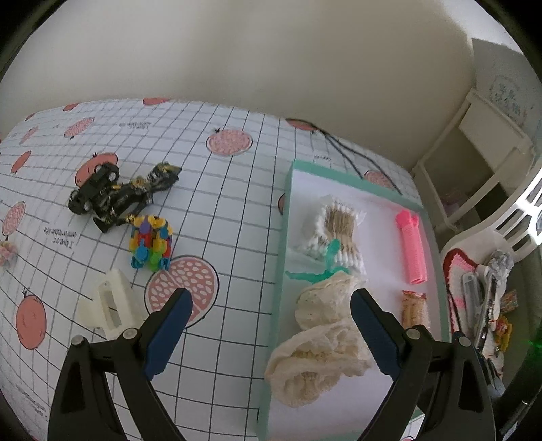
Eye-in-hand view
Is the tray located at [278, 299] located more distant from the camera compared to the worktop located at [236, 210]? No.
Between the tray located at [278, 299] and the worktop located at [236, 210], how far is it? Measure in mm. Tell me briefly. distance from the worktop located at [236, 210] to the tray located at [278, 299] is roughly 104 millimetres
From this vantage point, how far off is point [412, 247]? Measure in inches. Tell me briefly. The estimated depth of point [412, 247] from the camera is 9.0 inches.
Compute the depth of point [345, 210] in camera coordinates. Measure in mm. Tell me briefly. The depth of point [345, 210] is 208 millimetres.
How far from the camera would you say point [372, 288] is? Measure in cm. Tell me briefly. The z-distance from the camera to point [372, 288] is 20.2 centimetres.
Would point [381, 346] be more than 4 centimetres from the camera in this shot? Yes.
